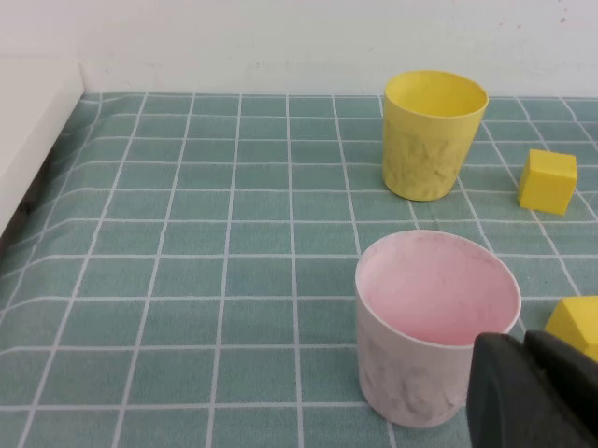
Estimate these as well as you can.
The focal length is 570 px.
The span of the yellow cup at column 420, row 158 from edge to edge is 7 centimetres.
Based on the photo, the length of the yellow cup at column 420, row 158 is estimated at 11 centimetres.
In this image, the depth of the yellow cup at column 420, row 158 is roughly 45 centimetres.
